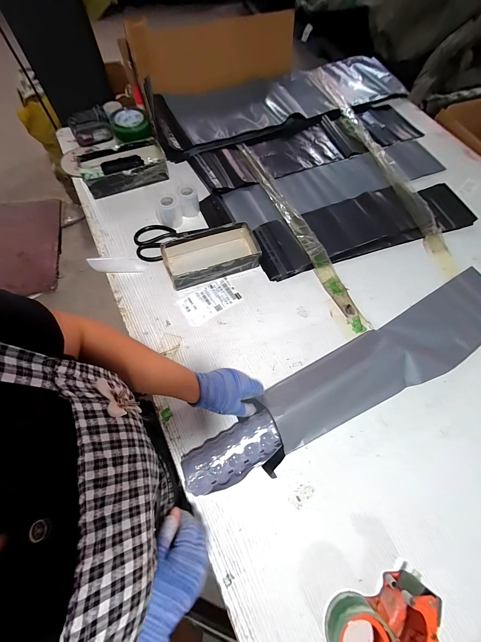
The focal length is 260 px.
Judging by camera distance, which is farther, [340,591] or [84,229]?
[84,229]

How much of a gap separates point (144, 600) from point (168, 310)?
1.483 feet

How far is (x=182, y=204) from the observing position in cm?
64.9

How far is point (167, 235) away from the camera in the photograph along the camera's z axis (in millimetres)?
649

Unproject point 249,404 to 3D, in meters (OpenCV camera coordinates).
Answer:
(0.016, 0.151, 0.465)

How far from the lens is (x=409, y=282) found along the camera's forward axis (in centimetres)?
63.2

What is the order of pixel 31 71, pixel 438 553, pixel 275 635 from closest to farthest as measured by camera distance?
pixel 275 635 < pixel 438 553 < pixel 31 71

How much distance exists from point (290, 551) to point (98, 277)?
1.604 meters

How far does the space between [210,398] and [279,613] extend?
331mm

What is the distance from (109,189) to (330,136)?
0.728 m

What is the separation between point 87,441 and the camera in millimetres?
219

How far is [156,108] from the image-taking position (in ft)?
2.603

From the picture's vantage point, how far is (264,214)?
26.85 inches

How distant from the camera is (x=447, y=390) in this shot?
20.39 inches

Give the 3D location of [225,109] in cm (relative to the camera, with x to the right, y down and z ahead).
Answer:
(-5.8, -85.1, 103.2)

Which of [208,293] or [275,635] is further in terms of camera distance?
[208,293]

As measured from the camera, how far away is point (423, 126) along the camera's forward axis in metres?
0.916

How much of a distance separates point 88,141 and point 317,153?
27.49 inches

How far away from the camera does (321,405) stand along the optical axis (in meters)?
0.434

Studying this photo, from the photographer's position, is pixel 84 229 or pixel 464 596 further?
pixel 84 229

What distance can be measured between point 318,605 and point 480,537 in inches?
11.47

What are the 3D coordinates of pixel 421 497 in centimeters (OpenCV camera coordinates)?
(31.4, 30.6, 44.4)

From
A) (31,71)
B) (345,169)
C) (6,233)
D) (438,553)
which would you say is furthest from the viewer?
(6,233)
